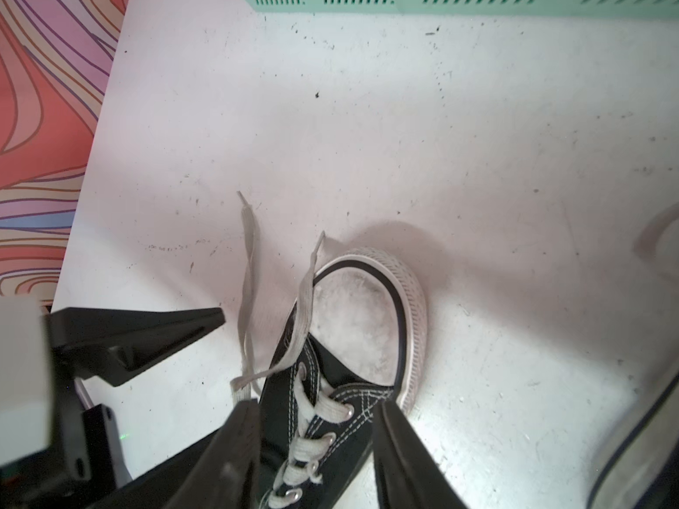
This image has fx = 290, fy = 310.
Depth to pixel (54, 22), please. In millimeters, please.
~396 mm.

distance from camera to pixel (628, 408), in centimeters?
~13 cm.

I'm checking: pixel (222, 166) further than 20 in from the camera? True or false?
False.

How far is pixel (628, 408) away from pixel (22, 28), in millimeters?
~707 mm.

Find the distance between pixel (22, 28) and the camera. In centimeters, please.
~37 cm.

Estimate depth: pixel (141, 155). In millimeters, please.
~357 mm.

